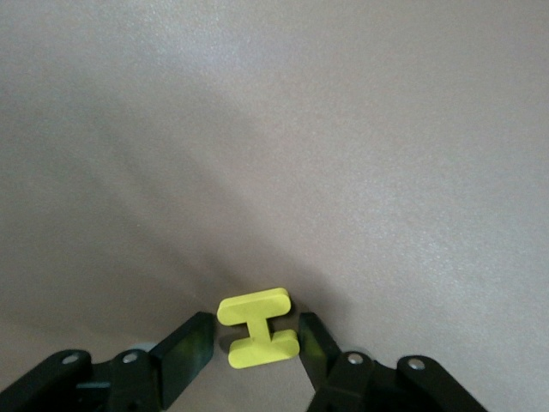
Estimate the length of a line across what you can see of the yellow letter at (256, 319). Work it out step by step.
Real size ≈ 3.1 cm
Endpoints: (251, 293), (265, 363)
Size in pixels = sqrt((265 - 251)^2 + (363 - 293)^2) = 71 px
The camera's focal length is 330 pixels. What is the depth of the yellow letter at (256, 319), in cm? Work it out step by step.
Depth = focal length * real size / size in pixels = 330 * 3.1 / 71 = 14.4 cm
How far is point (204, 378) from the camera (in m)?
0.152
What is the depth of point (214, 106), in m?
0.139
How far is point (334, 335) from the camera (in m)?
0.151
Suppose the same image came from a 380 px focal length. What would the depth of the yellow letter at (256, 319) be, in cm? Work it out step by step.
Depth = focal length * real size / size in pixels = 380 * 3.1 / 71 = 16.6 cm
